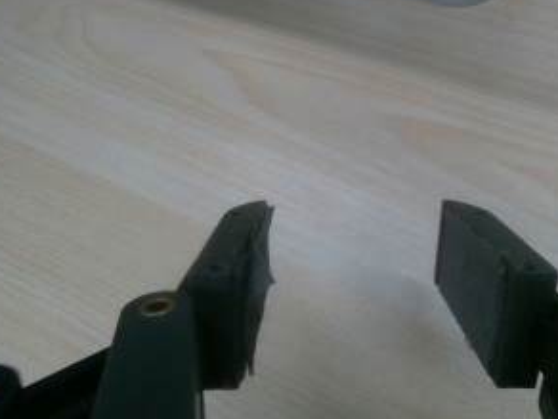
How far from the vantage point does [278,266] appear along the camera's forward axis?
144 millimetres

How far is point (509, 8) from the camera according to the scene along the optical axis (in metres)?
0.165

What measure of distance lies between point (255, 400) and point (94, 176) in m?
0.106

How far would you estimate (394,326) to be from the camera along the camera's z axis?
0.130m

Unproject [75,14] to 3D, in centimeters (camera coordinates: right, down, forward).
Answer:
(-9.8, -9.5, 20.9)

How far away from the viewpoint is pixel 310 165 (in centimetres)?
15.6

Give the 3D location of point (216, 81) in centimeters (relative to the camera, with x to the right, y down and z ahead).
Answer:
(-2.6, -5.4, 17.8)

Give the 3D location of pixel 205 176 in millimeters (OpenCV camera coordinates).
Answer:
(-28, -12, 162)

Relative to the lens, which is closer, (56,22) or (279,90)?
(279,90)

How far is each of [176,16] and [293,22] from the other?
5.6cm

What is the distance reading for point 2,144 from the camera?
0.611 ft

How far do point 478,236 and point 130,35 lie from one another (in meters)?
0.181

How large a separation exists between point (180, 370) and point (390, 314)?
90 mm

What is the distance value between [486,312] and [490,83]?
0.374ft

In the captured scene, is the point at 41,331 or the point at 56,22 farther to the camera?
the point at 56,22

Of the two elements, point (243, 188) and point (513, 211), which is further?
point (243, 188)

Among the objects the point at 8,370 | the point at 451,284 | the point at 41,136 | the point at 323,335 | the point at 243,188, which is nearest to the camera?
the point at 8,370

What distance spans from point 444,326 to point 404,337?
13 millimetres

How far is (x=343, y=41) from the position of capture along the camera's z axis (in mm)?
174

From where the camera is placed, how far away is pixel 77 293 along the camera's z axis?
15.4 centimetres

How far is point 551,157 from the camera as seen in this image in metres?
0.139

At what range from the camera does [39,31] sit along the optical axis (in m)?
0.209

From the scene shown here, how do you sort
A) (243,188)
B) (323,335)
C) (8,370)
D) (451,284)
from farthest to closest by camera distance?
1. (243,188)
2. (323,335)
3. (451,284)
4. (8,370)
